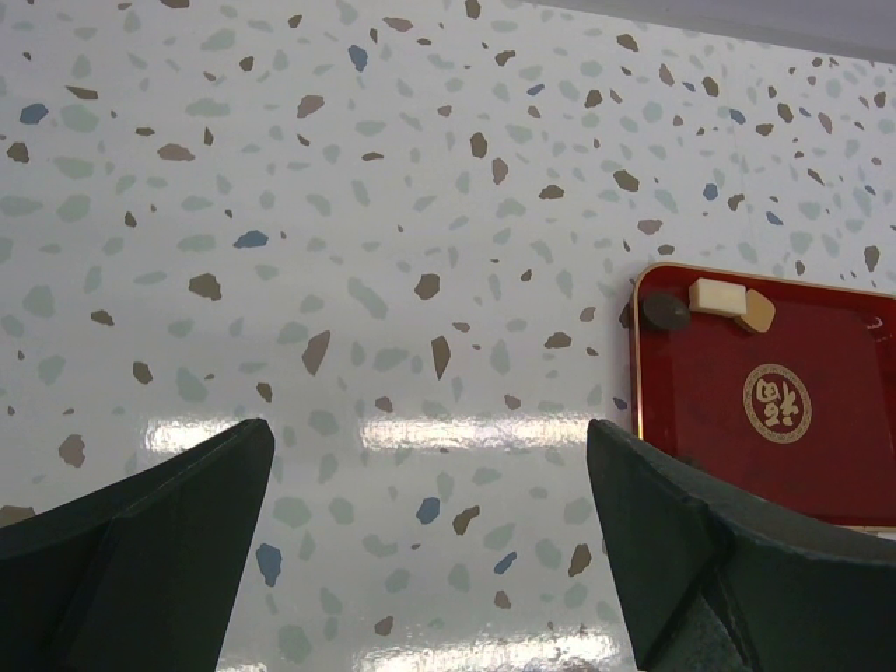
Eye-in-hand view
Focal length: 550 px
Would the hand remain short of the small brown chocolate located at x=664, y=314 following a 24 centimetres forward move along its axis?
no
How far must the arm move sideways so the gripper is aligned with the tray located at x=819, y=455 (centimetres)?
right 26.0
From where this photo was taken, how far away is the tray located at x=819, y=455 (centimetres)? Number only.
37.4
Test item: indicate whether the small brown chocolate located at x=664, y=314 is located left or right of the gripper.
right
